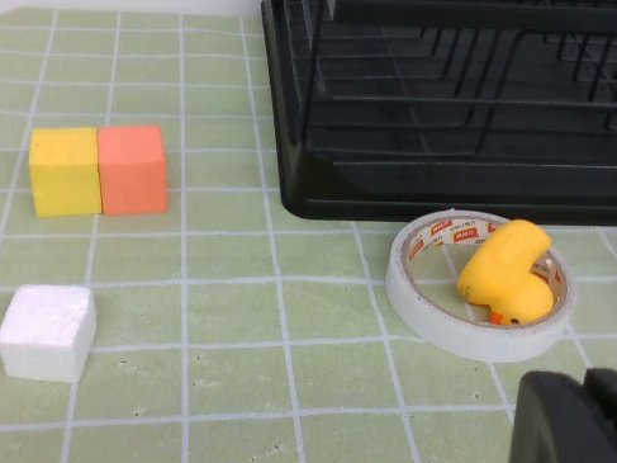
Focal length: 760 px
Q1. Given the yellow duck at column 507, row 273 and pixel column 270, row 112, return the one farther from the camera.
[A] pixel column 270, row 112 [B] the yellow duck at column 507, row 273
A1. [A] pixel column 270, row 112

Q2. farther from camera: the white block at column 48, row 330 or pixel column 589, row 416?
[A] pixel column 589, row 416 [B] the white block at column 48, row 330
A2. [B] the white block at column 48, row 330

Q3. How far away from the viewer does pixel column 521, row 161 sit?
[A] 10.9cm [B] 48.1cm [C] 22.8cm [D] 5.2cm
A3. [B] 48.1cm

Q4. So how far away from us is pixel column 463, row 275 in this picture?
[A] 41.7cm [B] 88.9cm
A4. [A] 41.7cm

Q5. Who is nearer to the camera, pixel column 592, row 406 or pixel column 292, row 291?
[A] pixel column 292, row 291 [B] pixel column 592, row 406
A5. [B] pixel column 592, row 406

Q6. How distant is the white block at column 48, row 330 from the yellow duck at column 507, row 273?
[A] 88.1cm [B] 55.8cm [C] 35.3cm [D] 22.4cm
A6. [D] 22.4cm

Q7. How far away from the viewer does pixel column 347, row 8 sit?
[A] 16.8cm [B] 11.1cm [C] 25.5cm [D] 38.8cm
A7. [D] 38.8cm

